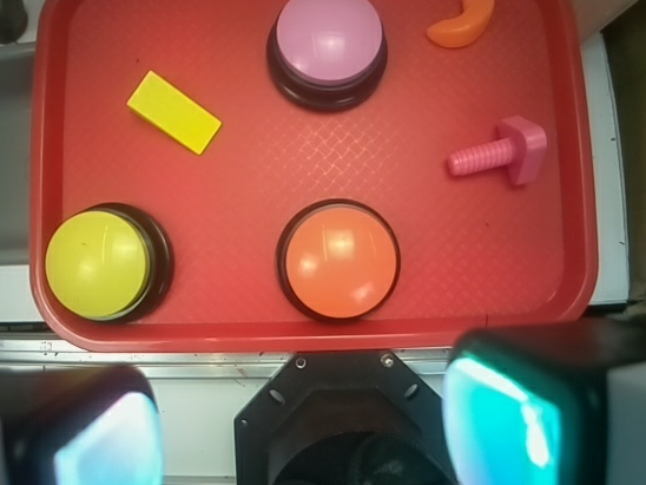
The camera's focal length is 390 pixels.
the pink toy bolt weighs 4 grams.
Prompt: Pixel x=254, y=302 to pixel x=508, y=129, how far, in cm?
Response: 21.9 centimeters

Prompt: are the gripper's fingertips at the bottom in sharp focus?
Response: no, they're blurry

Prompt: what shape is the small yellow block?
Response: a rectangular bar

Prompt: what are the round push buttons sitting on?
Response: they're sitting on a red tray.

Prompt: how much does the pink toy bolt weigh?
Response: the pink toy bolt weighs 4 grams.

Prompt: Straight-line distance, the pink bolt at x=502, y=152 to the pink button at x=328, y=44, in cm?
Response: 14.1 centimeters

